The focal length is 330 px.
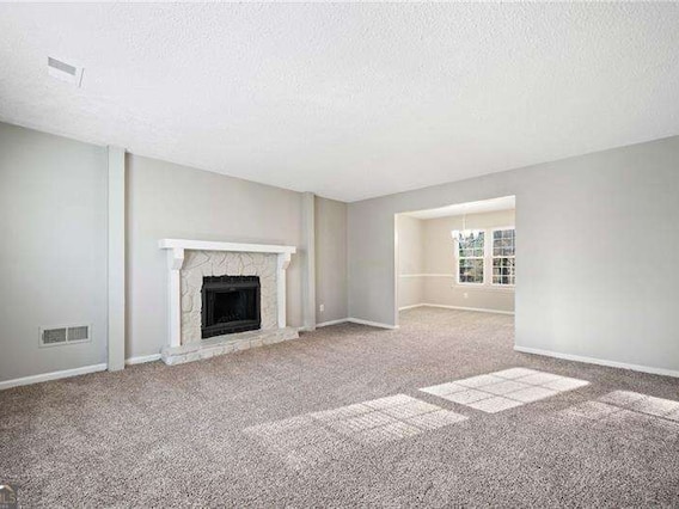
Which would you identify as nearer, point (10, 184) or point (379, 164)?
point (10, 184)

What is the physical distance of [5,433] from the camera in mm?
2097

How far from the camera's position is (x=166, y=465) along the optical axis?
1.79 meters

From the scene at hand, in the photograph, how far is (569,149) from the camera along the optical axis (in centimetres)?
380

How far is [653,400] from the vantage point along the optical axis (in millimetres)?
2810

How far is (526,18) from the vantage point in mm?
1747

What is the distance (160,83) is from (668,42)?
3.16 metres

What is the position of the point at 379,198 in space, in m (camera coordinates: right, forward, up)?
(0.73, 6.14, 1.03)

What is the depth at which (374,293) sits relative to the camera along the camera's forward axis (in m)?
6.19

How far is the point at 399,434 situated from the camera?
85.7 inches

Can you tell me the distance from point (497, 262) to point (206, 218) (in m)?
6.82

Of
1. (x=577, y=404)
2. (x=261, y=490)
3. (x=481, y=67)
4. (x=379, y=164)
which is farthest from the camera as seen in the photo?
(x=379, y=164)

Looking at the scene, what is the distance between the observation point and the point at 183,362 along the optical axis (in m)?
3.73

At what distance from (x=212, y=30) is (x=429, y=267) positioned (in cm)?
833

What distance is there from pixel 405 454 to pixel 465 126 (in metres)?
2.74

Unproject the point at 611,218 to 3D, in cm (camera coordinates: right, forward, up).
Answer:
(299, 376, 40)

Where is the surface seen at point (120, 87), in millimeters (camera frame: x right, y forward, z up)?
(-1608, 2333, 1219)

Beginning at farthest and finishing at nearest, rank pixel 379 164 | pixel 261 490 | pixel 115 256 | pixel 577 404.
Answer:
pixel 379 164 → pixel 115 256 → pixel 577 404 → pixel 261 490

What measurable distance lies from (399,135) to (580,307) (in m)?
2.92

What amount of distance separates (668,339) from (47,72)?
5.82 m

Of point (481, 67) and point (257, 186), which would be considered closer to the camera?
point (481, 67)

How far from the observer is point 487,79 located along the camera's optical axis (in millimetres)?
2310

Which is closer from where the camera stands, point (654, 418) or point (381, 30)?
point (381, 30)
